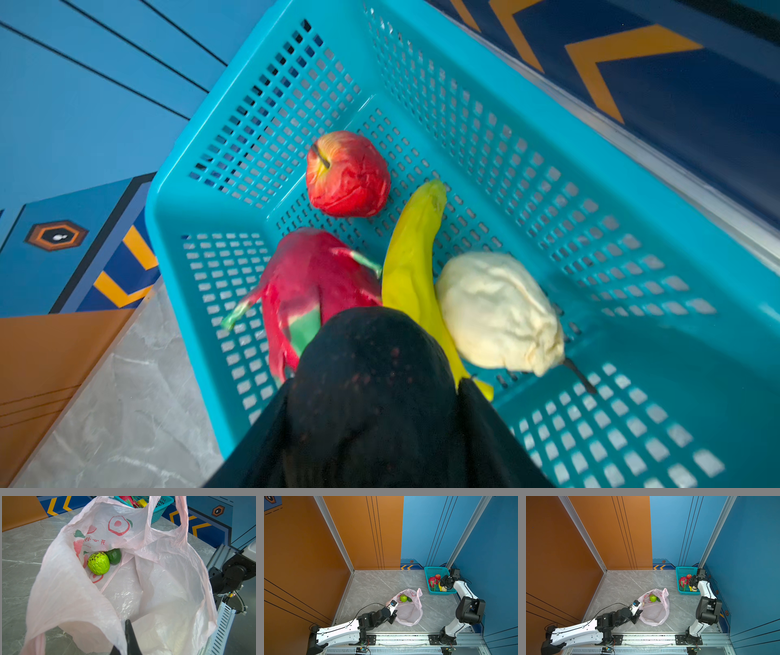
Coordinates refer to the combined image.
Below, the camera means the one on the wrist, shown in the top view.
The apple at (x=345, y=173): how wide? A rough figure will do. Write numbers in words. Seventy millimetres
Compare the depth of the dragon fruit at (x=304, y=278) and the black fruit at (x=371, y=346); which is closer to the camera? The black fruit
